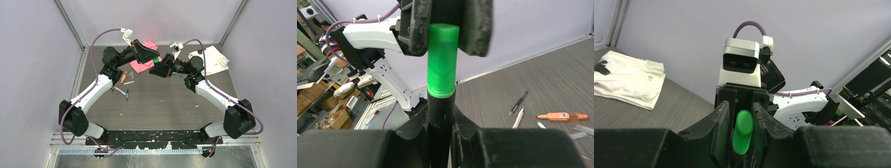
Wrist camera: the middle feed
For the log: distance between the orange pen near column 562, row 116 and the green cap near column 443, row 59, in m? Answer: Roughly 0.483 m
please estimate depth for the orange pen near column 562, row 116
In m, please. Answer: Roughly 0.413 m
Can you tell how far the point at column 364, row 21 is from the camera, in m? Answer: Roughly 0.333 m
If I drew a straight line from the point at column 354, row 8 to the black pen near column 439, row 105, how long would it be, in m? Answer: Roughly 0.765 m
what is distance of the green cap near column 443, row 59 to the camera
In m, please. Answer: Roughly 0.072 m
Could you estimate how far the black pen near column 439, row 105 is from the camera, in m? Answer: Roughly 0.086 m
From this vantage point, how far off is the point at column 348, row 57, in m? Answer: Roughly 0.406 m
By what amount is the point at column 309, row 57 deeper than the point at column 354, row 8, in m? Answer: Roughly 2.788 m
